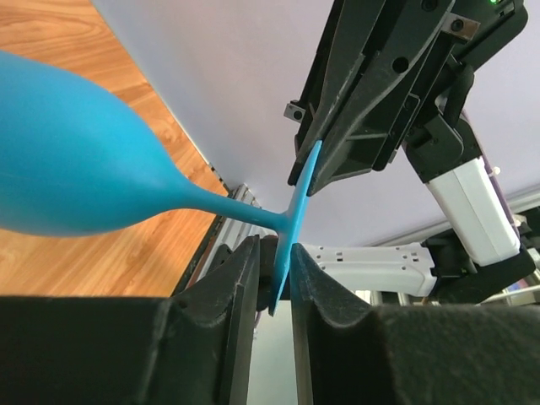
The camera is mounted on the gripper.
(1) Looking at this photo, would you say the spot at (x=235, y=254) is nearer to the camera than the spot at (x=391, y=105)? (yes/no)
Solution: yes
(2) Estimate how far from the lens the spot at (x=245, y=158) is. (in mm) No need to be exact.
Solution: 737 mm
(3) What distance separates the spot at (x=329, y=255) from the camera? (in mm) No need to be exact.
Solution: 461 mm
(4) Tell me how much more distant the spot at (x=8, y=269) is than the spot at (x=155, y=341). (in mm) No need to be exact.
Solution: 263 mm
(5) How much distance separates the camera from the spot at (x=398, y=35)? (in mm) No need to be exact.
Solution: 161 mm
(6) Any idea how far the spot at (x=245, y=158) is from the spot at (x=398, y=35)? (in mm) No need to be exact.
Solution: 591 mm
